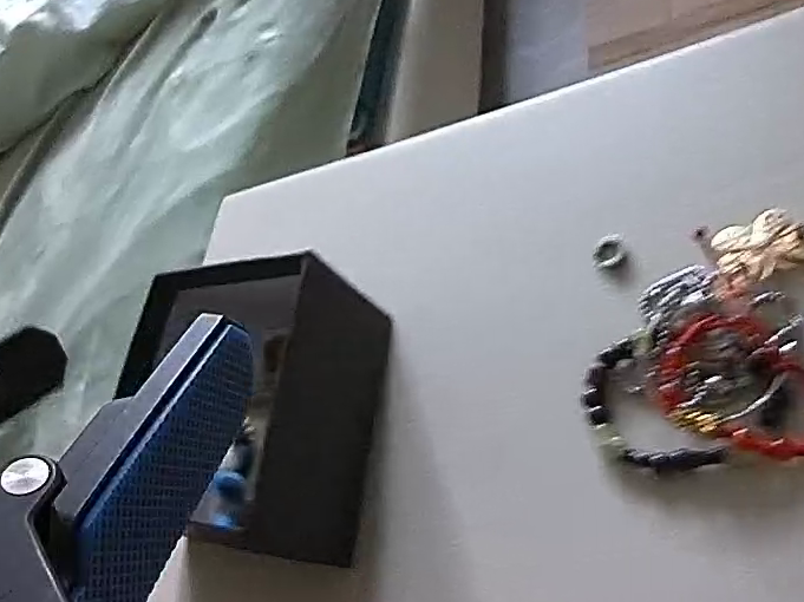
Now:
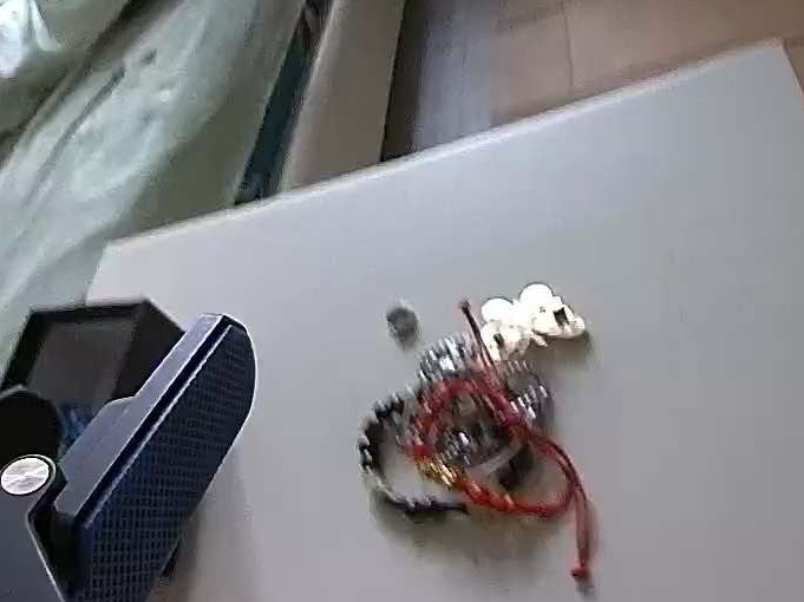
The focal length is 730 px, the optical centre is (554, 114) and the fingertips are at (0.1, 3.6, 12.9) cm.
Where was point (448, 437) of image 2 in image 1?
[695, 380]
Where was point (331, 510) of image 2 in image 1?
[556, 470]
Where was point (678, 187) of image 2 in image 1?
out of view
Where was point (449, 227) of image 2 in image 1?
[651, 149]
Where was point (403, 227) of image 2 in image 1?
[595, 152]
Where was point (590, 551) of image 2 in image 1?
out of view
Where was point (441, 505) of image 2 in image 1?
[693, 455]
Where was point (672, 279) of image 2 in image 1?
out of view
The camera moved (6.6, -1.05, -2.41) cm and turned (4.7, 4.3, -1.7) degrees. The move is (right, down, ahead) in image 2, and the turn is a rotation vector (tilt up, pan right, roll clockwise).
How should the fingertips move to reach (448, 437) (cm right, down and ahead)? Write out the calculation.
In image 1: (695, 380)
Lens distortion: too large to triangulate
Depth ≈ 24.3 cm
Right of the camera ≈ -3.8 cm
Down from the camera ≈ 11.6 cm
From the fingertips = (right, down, depth) - fingertips = (-3.8, 11.6, 24.3) - (0.1, 3.6, 12.9) = (-3.9, 8.0, 11.4) cm
Is that point where the fingertips would close? no
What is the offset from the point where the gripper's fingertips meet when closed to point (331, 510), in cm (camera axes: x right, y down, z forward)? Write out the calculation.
In image 1: (556, 470)
Lens distortion: too large to triangulate
Depth ≈ 24.6 cm
Right of the camera ≈ -8.8 cm
Down from the camera ≈ 15.5 cm
From the fingertips = (right, down, depth) - fingertips = (-8.8, 15.5, 24.6) - (0.1, 3.6, 12.9) = (-8.9, 11.9, 11.7) cm
Is that point where the fingertips would close? no
